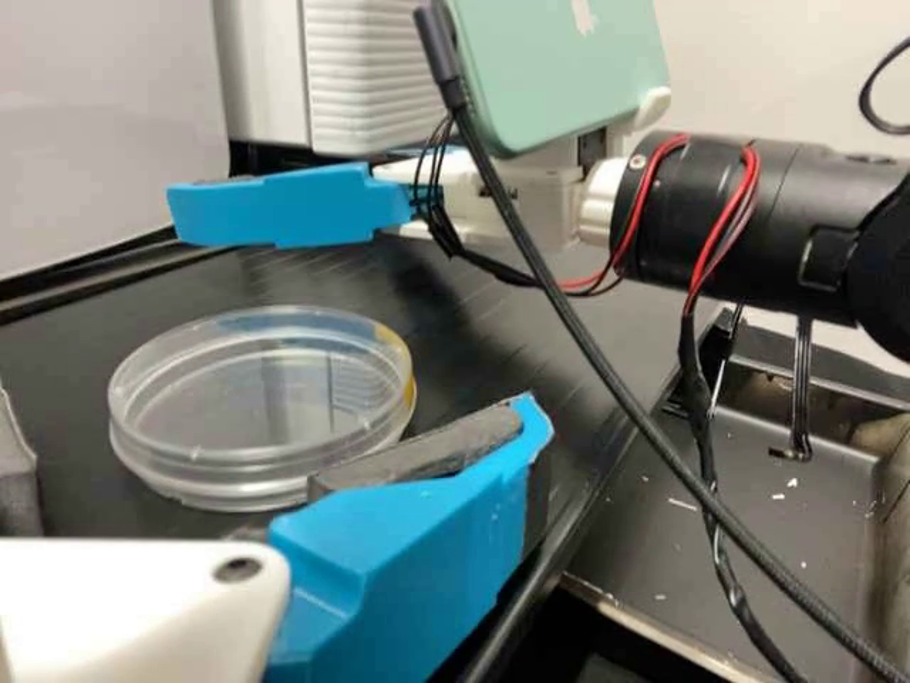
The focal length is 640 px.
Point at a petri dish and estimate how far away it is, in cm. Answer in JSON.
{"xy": [255, 454], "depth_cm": 17.0}
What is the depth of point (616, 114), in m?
0.245
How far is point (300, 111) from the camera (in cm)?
47.0
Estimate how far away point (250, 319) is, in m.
0.251
